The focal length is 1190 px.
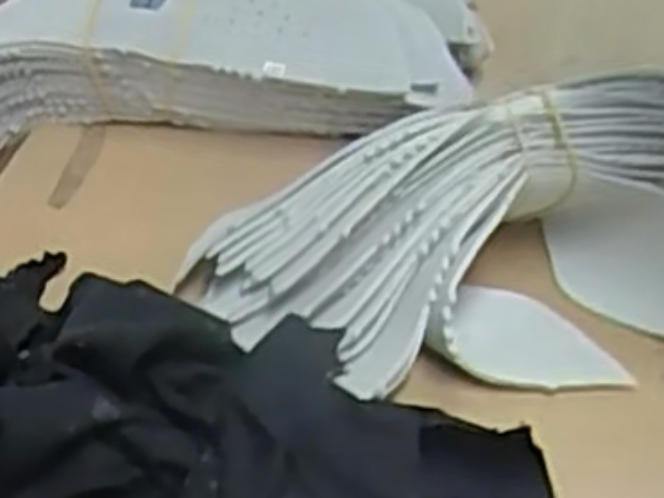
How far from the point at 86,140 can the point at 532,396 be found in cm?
20.3

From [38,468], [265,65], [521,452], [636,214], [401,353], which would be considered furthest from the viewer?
[265,65]

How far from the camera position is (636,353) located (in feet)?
1.16

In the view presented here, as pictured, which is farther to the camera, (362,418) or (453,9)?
(453,9)

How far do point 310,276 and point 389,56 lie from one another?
114 millimetres

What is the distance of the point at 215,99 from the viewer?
0.43 m

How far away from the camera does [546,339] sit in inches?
13.76

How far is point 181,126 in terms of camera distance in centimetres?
44.5

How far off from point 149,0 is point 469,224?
0.16m

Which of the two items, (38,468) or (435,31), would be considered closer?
(38,468)

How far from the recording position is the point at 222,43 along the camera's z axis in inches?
16.18

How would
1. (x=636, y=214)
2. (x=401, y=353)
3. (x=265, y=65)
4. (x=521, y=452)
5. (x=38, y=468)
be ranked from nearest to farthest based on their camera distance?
(x=38, y=468) < (x=521, y=452) < (x=401, y=353) < (x=636, y=214) < (x=265, y=65)

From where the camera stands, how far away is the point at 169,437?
0.27m

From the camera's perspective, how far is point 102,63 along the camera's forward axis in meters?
0.43

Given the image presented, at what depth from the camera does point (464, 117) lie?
1.167 ft

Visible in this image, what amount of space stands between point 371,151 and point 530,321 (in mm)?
67

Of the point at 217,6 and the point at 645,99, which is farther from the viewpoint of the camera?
the point at 217,6

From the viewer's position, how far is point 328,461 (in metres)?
0.27

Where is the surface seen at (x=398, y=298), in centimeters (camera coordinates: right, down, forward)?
(1.8, 1.3, 33.5)

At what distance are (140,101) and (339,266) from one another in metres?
0.14

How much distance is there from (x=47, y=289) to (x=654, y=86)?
7.78 inches

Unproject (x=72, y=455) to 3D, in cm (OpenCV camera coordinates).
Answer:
(-5.8, 4.6, 26.3)

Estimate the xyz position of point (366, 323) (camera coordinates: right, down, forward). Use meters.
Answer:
(0.009, 0.020, 0.335)
